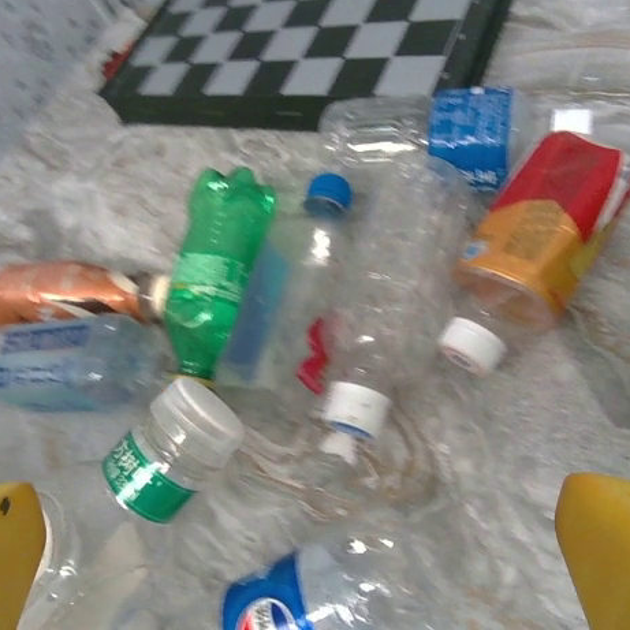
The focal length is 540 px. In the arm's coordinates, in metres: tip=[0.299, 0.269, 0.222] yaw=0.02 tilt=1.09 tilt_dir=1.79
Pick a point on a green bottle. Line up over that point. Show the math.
Green bottle: pixel (230, 207)
Where the gripper would land: (459, 606)
Offset right in the picture ≈ -0.094 m
Offset up in the picture ≈ 0.226 m
Picture right, in the arm's axes = (cos(yaw), sin(yaw)) = (cos(0.02), sin(0.02)) = (1.000, 0.020)
Picture up, in the arm's axes = (-sin(yaw), cos(yaw)) = (-0.020, 1.000)
Move = offset right × picture right + offset up × picture up = -0.094 × (1.000, 0.020) + 0.226 × (-0.020, 1.000) = (-0.099, 0.224) m
Goal = tip + move = (0.299, 0.269) + (-0.099, 0.224) = (0.200, 0.493) m
Length of the move = √((-0.099)² + 0.224²) = 0.245 m
Lined up before moving (within 0.02 m)? 0.245 ≥ 0.02, so no
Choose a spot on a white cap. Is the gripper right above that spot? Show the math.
White cap: pixel (466, 343)
Where the gripper would land: (459, 606)
Offset right in the picture ≈ 0.029 m
Offset up in the picture ≈ 0.109 m
Picture right, in the arm's axes = (cos(yaw), sin(yaw)) = (cos(0.02), sin(0.02)) = (1.000, 0.020)
Picture up, in the arm's axes = (-sin(yaw), cos(yaw)) = (-0.020, 1.000)
Move = offset right × picture right + offset up × picture up = 0.029 × (1.000, 0.020) + 0.109 × (-0.020, 1.000) = (0.027, 0.110) m
Goal = tip + move = (0.299, 0.269) + (0.027, 0.110) = (0.326, 0.379) m
Length of the move = √(0.027² + 0.110²) = 0.113 m
Lined up (within 0.02 m)? 0.113 ≥ 0.02, so no
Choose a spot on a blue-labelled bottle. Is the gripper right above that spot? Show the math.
Blue-labelled bottle: pixel (99, 362)
Where the gripper would land: (459, 606)
Offset right in the picture ≈ -0.183 m
Offset up in the picture ≈ 0.135 m
Picture right, in the arm's axes = (cos(yaw), sin(yaw)) = (cos(0.02), sin(0.02)) = (1.000, 0.020)
Picture up, in the arm's axes = (-sin(yaw), cos(yaw)) = (-0.020, 1.000)
Move = offset right × picture right + offset up × picture up = -0.183 × (1.000, 0.020) + 0.135 × (-0.020, 1.000) = (-0.186, 0.131) m
Goal = tip + move = (0.299, 0.269) + (-0.186, 0.131) = (0.113, 0.400) m
Length of the move = √((-0.186)² + 0.131²) = 0.228 m
Lined up (within 0.02 m)? 0.228 ≥ 0.02, so no
